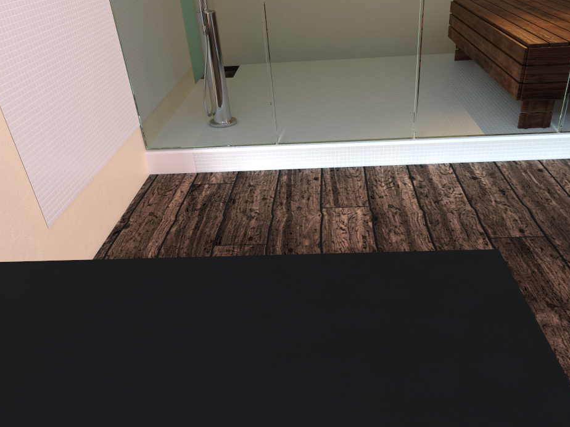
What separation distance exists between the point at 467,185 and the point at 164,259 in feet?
6.96

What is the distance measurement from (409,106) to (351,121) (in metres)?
0.28

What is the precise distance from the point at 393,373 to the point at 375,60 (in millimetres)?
2261

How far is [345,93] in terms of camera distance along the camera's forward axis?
2600 mm

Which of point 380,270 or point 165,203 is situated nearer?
point 380,270

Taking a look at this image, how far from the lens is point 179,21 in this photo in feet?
8.13

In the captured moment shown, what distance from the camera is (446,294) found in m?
0.51

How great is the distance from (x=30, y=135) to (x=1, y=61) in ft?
0.78

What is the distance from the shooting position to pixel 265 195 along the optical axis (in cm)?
254

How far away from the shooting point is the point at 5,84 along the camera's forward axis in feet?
5.32

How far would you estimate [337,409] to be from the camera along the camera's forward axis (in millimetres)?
405

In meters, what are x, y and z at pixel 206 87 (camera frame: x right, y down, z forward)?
(-0.37, -0.60, 2.62)

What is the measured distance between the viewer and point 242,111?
8.77 ft

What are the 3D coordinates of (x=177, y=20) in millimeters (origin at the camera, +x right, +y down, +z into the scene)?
(-479, -866, 2473)

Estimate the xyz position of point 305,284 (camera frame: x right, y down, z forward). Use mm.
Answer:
(20, 71, 545)

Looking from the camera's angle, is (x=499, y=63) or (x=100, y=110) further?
(x=499, y=63)

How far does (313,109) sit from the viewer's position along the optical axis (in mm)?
2646

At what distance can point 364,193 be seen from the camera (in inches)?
97.8

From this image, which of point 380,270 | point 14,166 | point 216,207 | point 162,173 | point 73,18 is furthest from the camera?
point 162,173

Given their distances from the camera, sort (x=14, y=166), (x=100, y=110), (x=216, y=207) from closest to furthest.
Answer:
(x=14, y=166) < (x=100, y=110) < (x=216, y=207)

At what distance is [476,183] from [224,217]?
1.16 metres

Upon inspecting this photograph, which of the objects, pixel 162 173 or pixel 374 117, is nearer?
pixel 374 117

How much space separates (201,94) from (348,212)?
0.93 m
